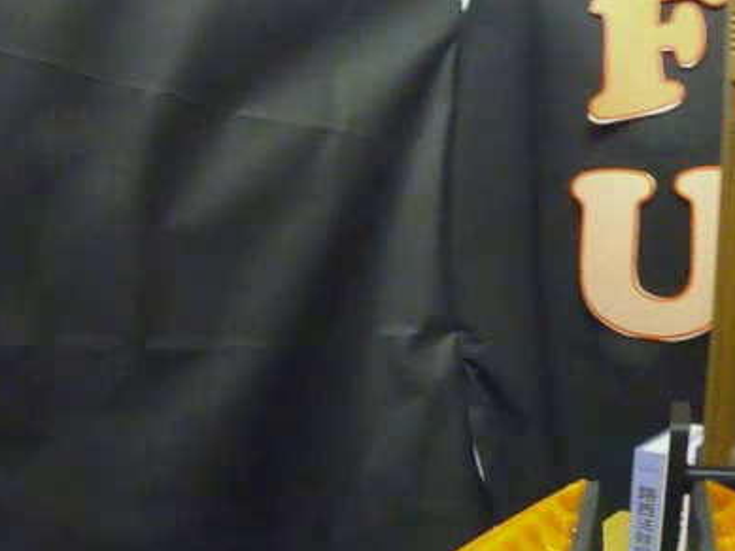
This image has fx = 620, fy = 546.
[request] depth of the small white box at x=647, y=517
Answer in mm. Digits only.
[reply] 672
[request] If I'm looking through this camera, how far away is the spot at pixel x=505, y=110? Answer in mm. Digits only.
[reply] 1087
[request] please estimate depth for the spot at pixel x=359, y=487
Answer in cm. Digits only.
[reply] 105.3
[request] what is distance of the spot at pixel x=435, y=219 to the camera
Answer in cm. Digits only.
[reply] 112.7
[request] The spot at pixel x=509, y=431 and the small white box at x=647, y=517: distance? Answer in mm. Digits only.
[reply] 441
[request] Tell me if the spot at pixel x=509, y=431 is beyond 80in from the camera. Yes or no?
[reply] no
